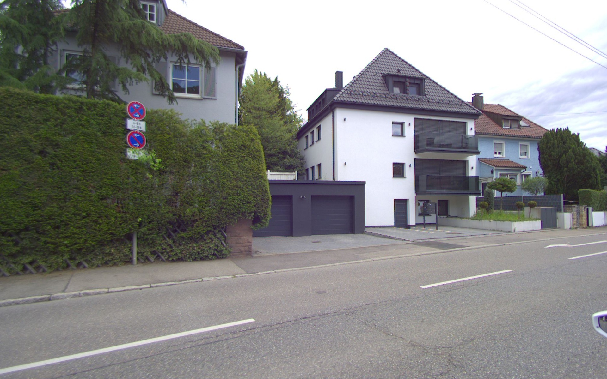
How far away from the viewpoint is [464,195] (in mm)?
22009

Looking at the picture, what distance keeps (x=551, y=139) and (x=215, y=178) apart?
27991mm

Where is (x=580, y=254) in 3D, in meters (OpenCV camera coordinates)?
(7.65, 1.69, 8.67)

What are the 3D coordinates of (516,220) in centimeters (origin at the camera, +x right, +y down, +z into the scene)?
(1153, 150, 1703)

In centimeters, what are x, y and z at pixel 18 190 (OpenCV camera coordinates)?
(-562, -3, 608)

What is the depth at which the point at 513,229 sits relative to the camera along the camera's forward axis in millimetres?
16308

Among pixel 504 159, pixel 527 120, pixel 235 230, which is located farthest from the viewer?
pixel 527 120

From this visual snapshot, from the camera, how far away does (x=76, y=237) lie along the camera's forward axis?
6.61 metres

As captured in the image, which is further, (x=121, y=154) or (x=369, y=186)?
(x=369, y=186)

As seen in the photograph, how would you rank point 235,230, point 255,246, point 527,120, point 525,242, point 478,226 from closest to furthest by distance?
1. point 235,230
2. point 255,246
3. point 525,242
4. point 478,226
5. point 527,120

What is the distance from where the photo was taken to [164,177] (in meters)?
7.43

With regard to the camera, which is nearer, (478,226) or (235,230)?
(235,230)

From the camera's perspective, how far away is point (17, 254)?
625cm

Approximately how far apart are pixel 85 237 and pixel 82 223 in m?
0.28

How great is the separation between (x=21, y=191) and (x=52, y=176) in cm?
56

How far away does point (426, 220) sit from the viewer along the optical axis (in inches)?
874

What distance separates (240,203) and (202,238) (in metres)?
1.31

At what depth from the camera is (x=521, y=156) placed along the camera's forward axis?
2959cm

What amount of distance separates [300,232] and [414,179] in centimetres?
942

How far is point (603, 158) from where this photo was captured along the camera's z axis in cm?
4203

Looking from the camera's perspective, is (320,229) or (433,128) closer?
(320,229)

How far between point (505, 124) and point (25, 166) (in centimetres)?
3521

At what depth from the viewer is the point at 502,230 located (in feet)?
51.0
